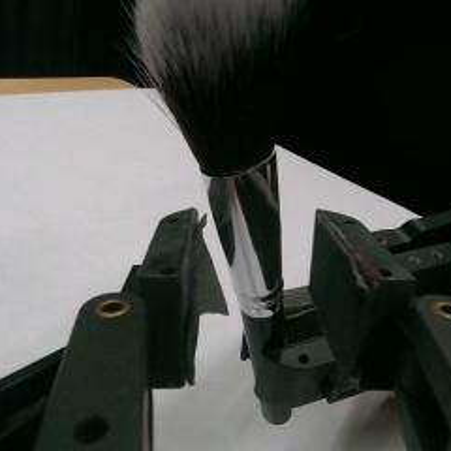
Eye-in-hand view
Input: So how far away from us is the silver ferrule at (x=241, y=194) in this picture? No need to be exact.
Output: 8 cm.
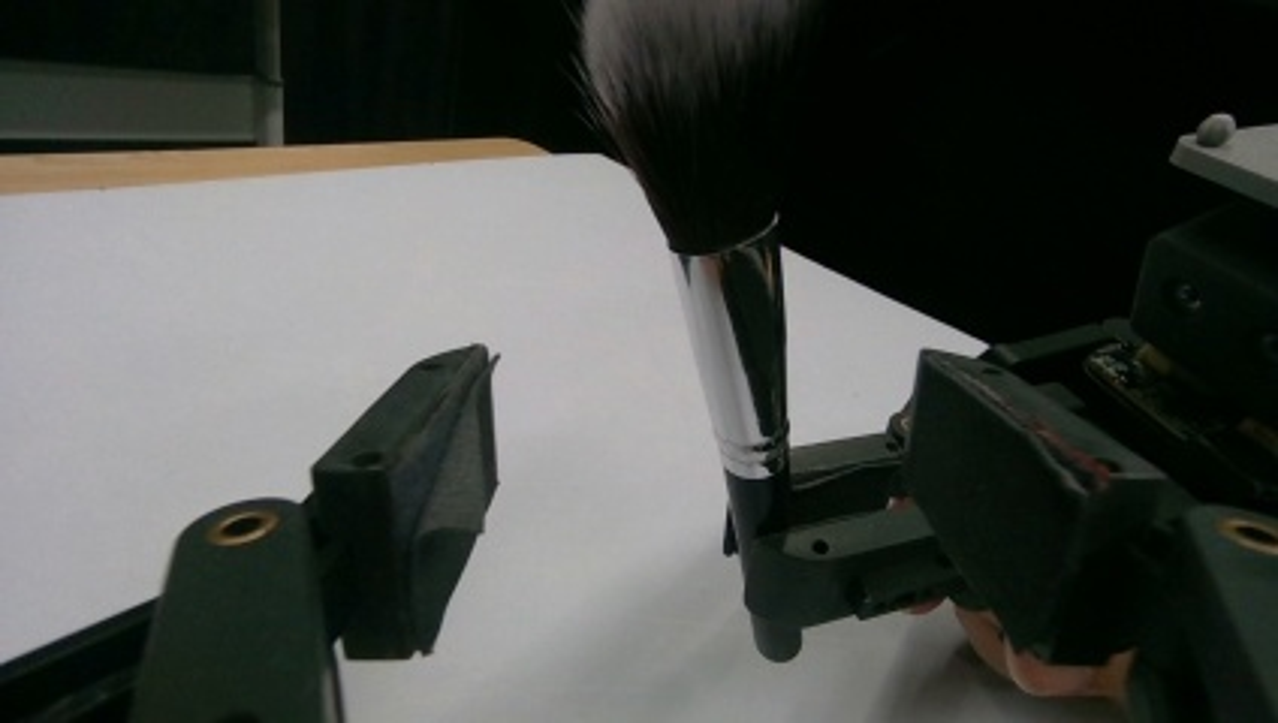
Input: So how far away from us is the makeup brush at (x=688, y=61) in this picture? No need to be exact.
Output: 7 cm.
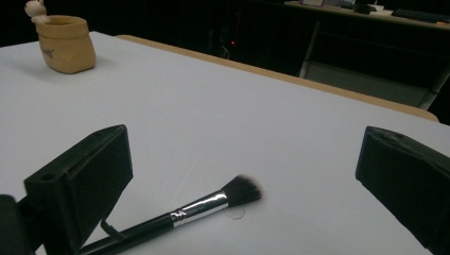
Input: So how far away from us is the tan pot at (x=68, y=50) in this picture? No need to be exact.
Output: 37 cm.
